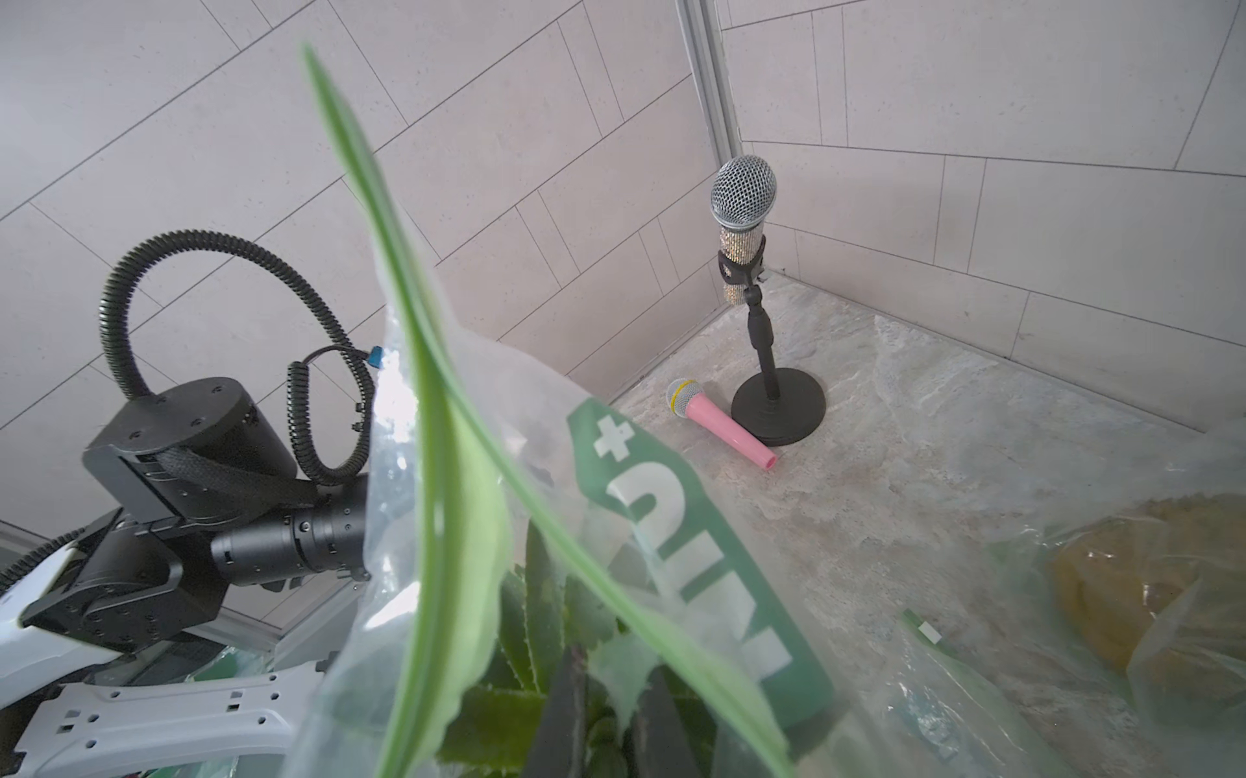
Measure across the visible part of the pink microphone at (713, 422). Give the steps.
True span ≈ 16.4 cm
Edges: (671, 384), (764, 469)
Span in the image = sqrt((764 - 671)^2 + (469 - 384)^2) = 126 px
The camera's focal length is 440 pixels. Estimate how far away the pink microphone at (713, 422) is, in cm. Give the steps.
Distance = focal length * true span / span in the image = 440 * 16.4 / 126 = 57.3 cm
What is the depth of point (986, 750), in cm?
32.0
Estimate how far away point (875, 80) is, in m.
0.434
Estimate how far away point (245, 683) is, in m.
0.394
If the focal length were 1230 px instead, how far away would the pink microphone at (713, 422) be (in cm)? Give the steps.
Distance = focal length * true span / span in the image = 1230 * 16.4 / 126 = 160.1 cm
